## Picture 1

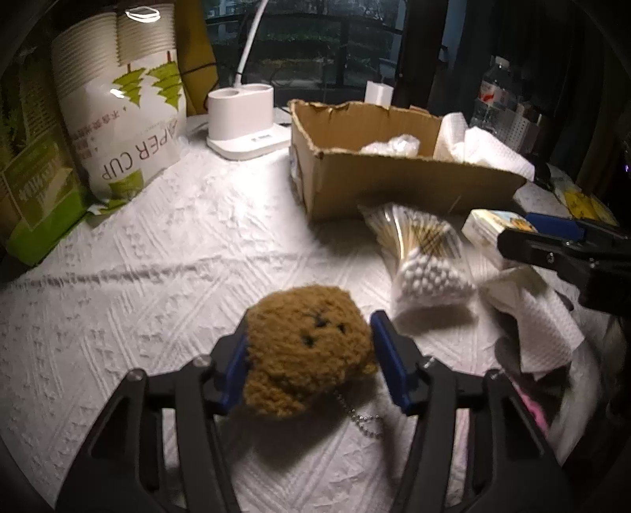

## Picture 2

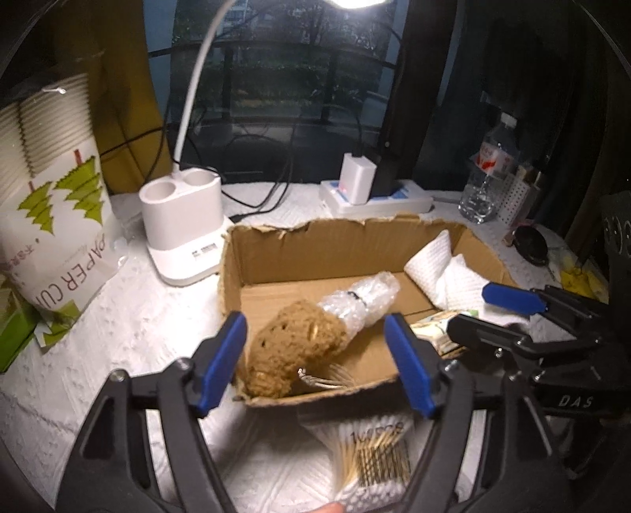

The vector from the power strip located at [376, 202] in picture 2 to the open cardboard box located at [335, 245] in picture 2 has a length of 15.2 centimetres.
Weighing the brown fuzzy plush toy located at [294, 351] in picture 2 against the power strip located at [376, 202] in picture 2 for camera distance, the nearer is the brown fuzzy plush toy.
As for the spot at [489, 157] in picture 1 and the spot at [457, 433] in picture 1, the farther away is the spot at [489, 157] in picture 1.
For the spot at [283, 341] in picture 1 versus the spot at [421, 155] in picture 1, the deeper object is the spot at [421, 155] in picture 1.
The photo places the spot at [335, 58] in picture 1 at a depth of 40.8 centimetres.
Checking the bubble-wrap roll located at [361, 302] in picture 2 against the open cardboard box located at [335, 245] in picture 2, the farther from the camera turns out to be the open cardboard box.
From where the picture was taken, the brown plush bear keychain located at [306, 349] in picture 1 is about 9.2 centimetres away.
